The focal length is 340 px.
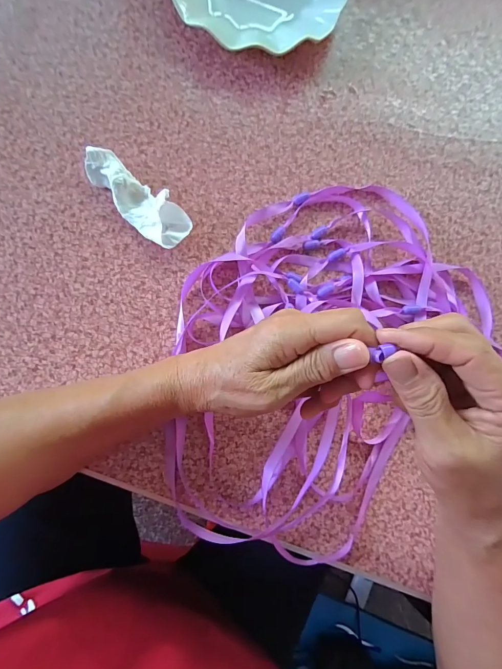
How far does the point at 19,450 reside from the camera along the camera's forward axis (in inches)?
8.56

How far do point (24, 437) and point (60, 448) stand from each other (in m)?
0.025

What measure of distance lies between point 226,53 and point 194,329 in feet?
0.906

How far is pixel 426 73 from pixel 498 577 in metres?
0.452

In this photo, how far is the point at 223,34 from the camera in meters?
0.323

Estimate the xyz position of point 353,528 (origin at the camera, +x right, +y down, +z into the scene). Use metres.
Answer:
(0.089, 0.169, 0.299)

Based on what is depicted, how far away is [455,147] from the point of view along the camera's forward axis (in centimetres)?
36.2

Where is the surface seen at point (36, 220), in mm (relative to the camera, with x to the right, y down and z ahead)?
(-190, -101, 298)

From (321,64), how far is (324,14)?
0.133 feet

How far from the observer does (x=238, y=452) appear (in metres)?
0.298

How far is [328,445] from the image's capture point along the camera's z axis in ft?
0.968

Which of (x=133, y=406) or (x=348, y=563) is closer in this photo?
(x=133, y=406)

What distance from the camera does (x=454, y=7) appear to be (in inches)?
15.13

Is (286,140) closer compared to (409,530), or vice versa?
(409,530)

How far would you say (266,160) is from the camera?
335mm

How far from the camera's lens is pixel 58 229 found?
30.0 centimetres

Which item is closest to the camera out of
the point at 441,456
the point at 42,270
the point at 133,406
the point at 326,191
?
the point at 441,456

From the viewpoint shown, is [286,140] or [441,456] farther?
[286,140]

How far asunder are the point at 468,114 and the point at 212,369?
38.7 cm

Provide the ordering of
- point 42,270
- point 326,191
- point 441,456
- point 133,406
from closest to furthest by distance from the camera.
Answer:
point 441,456
point 133,406
point 42,270
point 326,191

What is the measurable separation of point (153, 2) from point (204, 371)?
1.225 ft

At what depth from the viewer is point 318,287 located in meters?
0.312

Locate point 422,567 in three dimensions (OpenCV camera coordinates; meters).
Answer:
(0.150, 0.204, 0.303)
